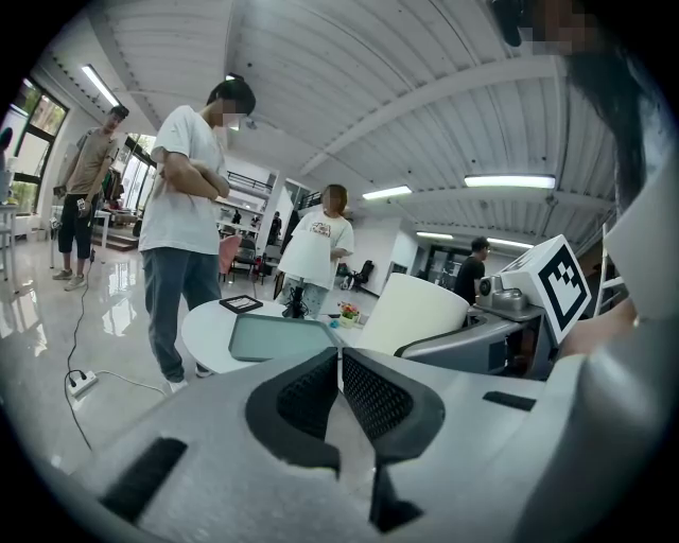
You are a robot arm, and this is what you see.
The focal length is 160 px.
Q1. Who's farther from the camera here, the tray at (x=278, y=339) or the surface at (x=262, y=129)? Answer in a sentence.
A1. Of the tray at (x=278, y=339) and the surface at (x=262, y=129), the camera is farther from the surface at (x=262, y=129).

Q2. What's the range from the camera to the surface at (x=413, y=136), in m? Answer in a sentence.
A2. The surface at (x=413, y=136) lies at roughly 1.72 m from the camera.

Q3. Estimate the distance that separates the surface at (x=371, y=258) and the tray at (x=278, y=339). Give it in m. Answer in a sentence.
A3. The actual distance between the surface at (x=371, y=258) and the tray at (x=278, y=339) is close to 4.91 m.

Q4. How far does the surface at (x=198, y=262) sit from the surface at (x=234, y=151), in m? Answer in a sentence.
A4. The straight-line distance between the surface at (x=234, y=151) and the surface at (x=198, y=262) is 3.82 m.

